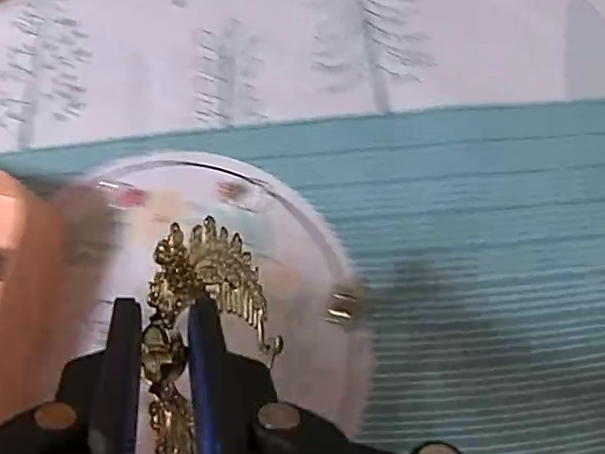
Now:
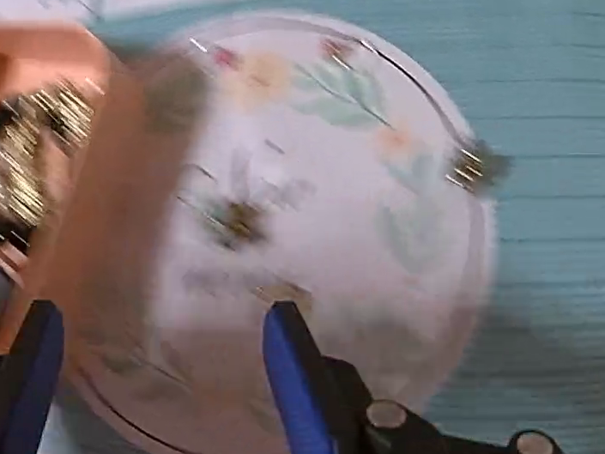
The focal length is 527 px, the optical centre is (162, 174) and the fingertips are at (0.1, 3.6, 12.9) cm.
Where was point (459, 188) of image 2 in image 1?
[337, 322]
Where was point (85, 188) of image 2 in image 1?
[7, 317]
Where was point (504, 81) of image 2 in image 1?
[389, 216]
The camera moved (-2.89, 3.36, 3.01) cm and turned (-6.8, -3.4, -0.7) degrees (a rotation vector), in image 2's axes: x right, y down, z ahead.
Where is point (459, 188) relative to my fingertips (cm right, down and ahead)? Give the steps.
In image 1: (337, 322)
Lens distortion: too large to triangulate
Depth ≈ 18.3 cm
Right of the camera ≈ 11.6 cm
Down from the camera ≈ 0.5 cm
Offset = (right, down, depth) - fingertips = (11.6, 0.5, 18.3) - (0.1, 3.6, 12.9) = (11.5, -3.1, 5.4) cm
Is that point where the fingertips would close? no
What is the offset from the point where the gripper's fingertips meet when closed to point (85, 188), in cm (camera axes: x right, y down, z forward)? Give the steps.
In image 1: (7, 317)
Lens distortion: too large to triangulate
Depth ≈ 21.6 cm
Right of the camera = (x - centre x) · depth / focal length = (85 - 162) · 21.6 / 527 = -3.2 cm
Down from the camera = (y - centre y) · depth / focal length = (188 - 174) · 21.6 / 527 = 0.6 cm
Offset = (right, down, depth) - fingertips = (-3.2, 0.6, 21.6) - (0.1, 3.6, 12.9) = (-3.3, -3.0, 8.7) cm
Is that point where the fingertips would close? no
